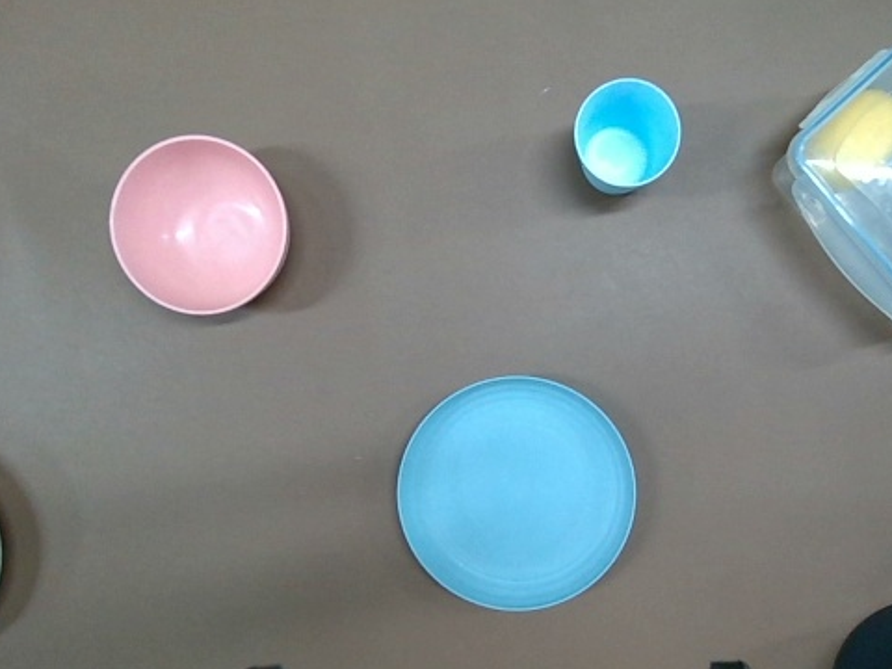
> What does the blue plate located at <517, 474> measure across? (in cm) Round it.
20
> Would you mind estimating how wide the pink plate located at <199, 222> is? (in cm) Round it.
13
